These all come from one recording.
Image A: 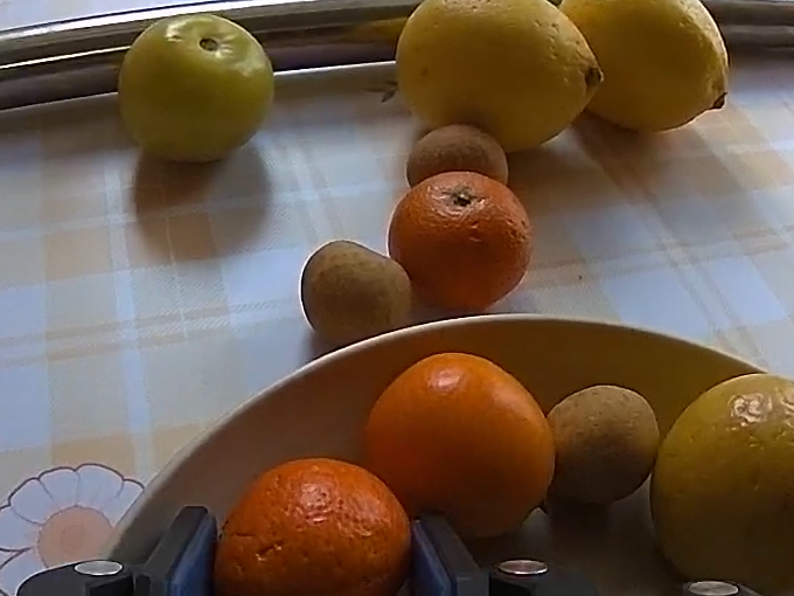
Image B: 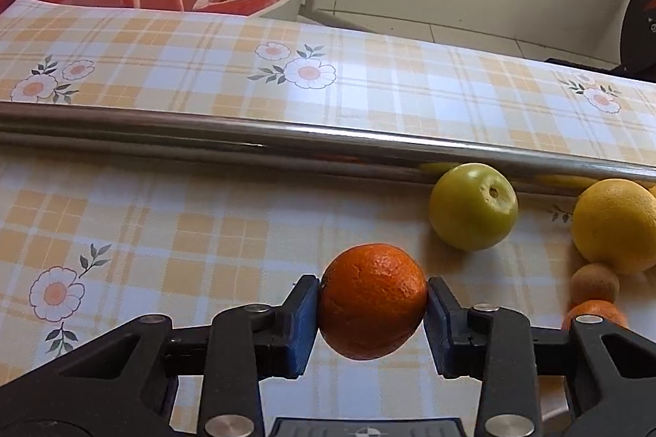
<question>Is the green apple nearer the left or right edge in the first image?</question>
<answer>left</answer>
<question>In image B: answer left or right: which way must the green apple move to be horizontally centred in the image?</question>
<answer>left</answer>
